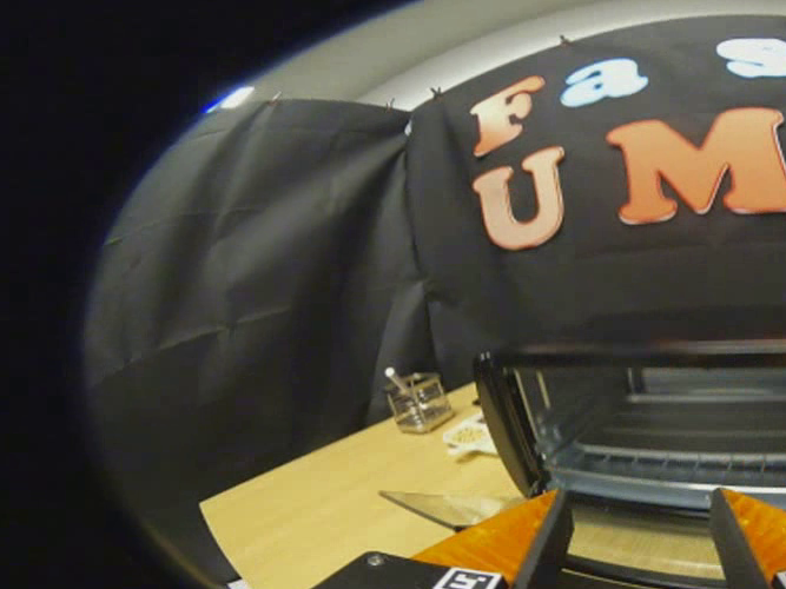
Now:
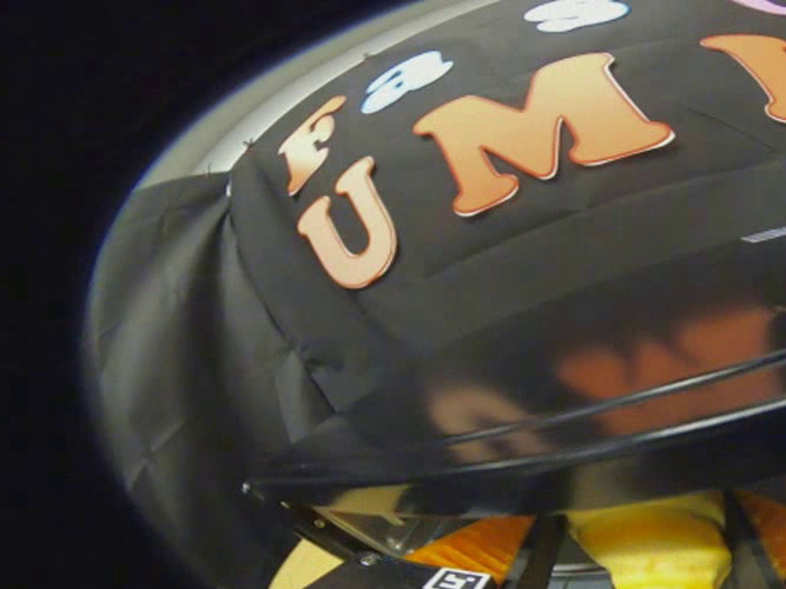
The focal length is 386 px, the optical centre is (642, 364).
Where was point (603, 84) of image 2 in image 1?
[768, 142]
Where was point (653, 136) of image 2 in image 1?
out of view
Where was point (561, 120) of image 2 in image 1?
[726, 167]
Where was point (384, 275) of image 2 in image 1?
[538, 246]
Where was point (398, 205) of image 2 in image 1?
[573, 196]
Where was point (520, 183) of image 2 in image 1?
[677, 209]
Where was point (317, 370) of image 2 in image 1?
[434, 302]
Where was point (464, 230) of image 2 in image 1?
[619, 232]
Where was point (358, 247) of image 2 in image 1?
[524, 218]
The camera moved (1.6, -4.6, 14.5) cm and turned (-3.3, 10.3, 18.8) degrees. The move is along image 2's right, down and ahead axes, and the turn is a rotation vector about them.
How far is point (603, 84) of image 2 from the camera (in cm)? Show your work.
Same point in image 1: (768, 142)
Lens distortion: too large to triangulate
Depth by eye ≈ 42.1 cm
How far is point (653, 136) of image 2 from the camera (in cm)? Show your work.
Same point in image 1: out of view, so can't triangulate
Depth by eye ≈ 47.1 cm
